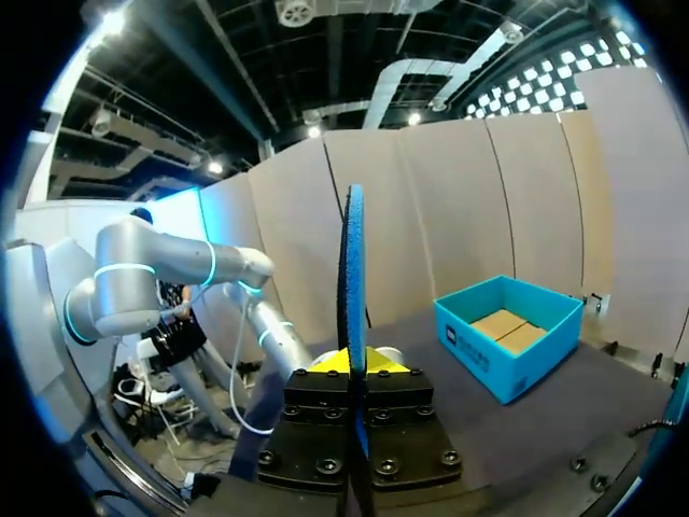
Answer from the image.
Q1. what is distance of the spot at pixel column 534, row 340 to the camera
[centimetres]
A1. 49

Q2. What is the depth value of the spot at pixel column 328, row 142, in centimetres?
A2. 144

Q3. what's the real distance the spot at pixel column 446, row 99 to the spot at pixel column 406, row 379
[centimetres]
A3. 689

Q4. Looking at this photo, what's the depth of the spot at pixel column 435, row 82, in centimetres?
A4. 414

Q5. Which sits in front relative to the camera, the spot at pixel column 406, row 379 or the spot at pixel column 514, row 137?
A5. spot at pixel column 406, row 379

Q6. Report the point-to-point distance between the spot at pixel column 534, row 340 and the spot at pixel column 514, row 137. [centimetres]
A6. 177

